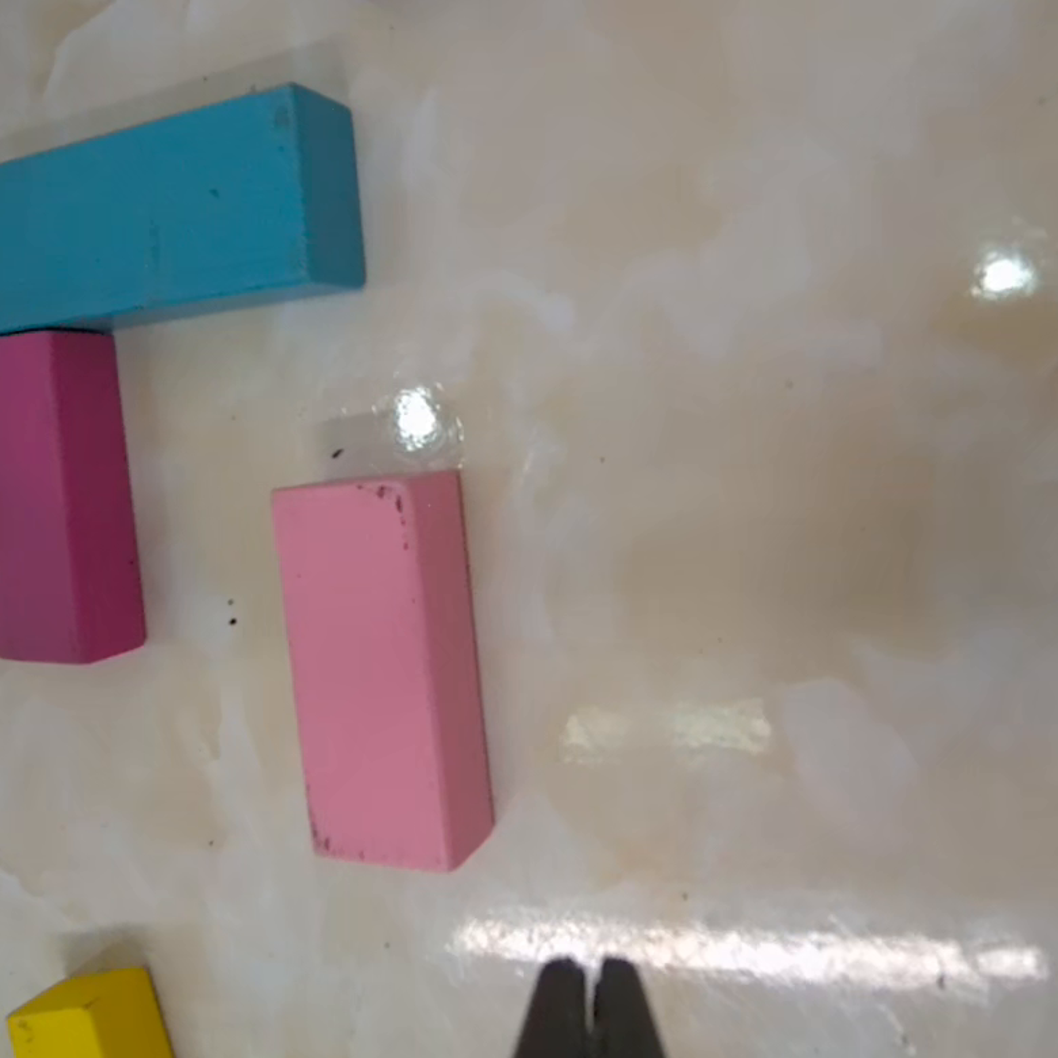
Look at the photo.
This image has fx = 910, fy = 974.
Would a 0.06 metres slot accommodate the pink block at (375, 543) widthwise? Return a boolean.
True
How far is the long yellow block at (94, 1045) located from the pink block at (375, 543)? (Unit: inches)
Roughly 4.9 inches.
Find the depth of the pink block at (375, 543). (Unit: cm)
The pink block at (375, 543) sits about 14.5 centimetres away.
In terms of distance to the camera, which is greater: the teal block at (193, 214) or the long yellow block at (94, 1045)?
That's the long yellow block.
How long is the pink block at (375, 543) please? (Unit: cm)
5.9 centimetres or so.
